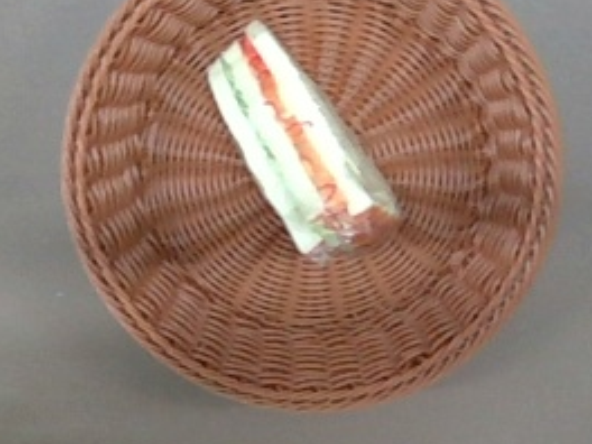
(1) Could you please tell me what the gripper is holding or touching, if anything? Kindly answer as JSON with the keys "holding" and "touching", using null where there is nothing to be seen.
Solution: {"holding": null, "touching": null}
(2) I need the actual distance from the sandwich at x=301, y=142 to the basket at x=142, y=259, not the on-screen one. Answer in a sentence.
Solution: Measured point to point, the sandwich at x=301, y=142 and the basket at x=142, y=259 are 15.1 centimeters apart.
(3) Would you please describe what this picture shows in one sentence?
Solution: The picture shows a sandwich in clear wrapping lying in a round, brown woven basket on a plain grey surface.
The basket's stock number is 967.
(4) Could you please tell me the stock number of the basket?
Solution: The basket's stock number is 967.
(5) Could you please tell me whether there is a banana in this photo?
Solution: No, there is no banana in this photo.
